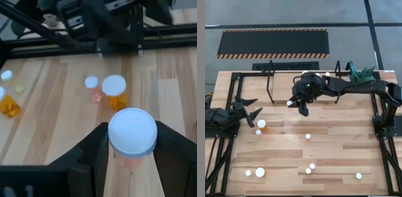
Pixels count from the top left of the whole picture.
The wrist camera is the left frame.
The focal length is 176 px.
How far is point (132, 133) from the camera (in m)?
0.09
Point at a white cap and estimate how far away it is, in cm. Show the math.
Location: (132, 131)
Edge pixels: (108, 132), (157, 132)
Size in the image = 157 - 108 = 49 px
Real size ≈ 2.5 cm
Distance = focal length × real size / size in the image = 176 × 2.5 / 49 = 9.0 cm
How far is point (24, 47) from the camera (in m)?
0.55
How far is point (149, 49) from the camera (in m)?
0.47
